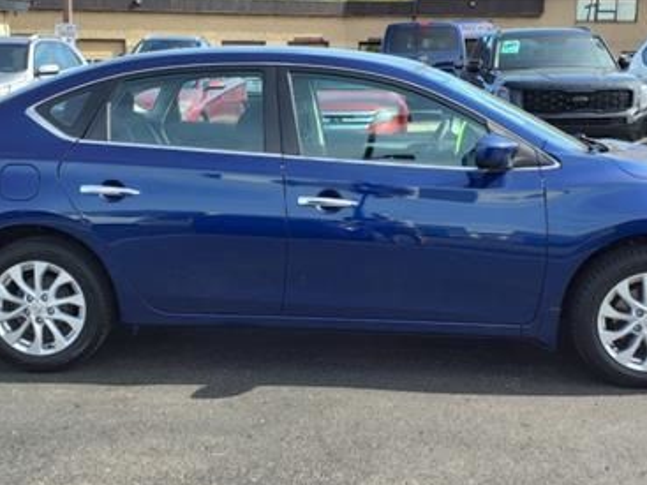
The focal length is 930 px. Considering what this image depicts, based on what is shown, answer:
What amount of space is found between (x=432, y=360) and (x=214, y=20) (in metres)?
41.8

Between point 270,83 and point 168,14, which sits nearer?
point 270,83

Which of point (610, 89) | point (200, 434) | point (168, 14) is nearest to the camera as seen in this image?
point (200, 434)

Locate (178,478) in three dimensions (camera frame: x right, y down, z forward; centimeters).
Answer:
(-57, 93, 366)

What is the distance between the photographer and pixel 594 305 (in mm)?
4424

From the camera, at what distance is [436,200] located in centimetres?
437

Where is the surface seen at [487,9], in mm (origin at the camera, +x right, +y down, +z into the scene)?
(7445, -10580, 42061)

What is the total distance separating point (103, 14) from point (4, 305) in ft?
136

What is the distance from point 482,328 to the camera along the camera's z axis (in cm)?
452

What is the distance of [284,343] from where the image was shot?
5.23 metres

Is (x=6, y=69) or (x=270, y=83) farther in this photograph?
(x=6, y=69)

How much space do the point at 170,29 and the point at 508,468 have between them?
42.6m

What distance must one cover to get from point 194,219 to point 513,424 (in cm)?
176

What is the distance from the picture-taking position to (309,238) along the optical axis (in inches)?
174

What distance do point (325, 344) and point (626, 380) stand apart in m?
1.60

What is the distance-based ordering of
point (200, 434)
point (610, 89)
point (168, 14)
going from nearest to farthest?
point (200, 434) → point (610, 89) → point (168, 14)

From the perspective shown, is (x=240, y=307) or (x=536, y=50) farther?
(x=536, y=50)

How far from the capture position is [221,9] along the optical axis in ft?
146

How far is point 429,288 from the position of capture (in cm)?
443

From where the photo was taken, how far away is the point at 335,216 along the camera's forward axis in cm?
440

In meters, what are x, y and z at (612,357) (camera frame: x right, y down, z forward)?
(1.38, 0.55, 4.46)

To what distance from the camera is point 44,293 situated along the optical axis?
469 centimetres

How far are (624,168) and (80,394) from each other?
9.39 ft
